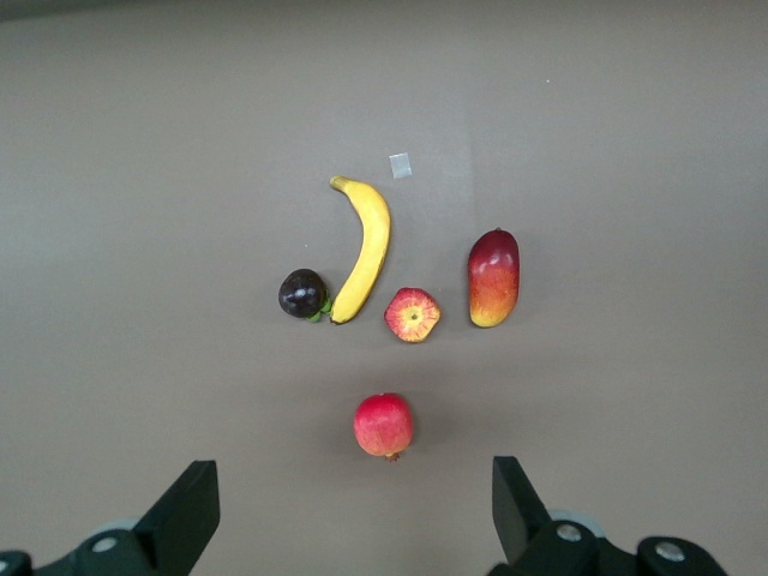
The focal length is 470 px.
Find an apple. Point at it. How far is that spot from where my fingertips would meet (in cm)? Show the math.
Where the fingertips would meet: pixel (358, 469), depth ≈ 16.4 cm
Apple: pixel (412, 315), depth ≈ 56.2 cm
Forward = object depth - fingertip depth = 56.2 - 16.4 = 39.8 cm
Right of the fingertips ≈ 4.0 cm
Down from the fingertips ≈ -3.6 cm
Distance = √(forward² + right² + down²) = √(39.8² + 4.0² + (-3.6)²) = 40.2 cm
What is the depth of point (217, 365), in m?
0.636
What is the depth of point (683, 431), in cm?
61.6
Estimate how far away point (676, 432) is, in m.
0.616
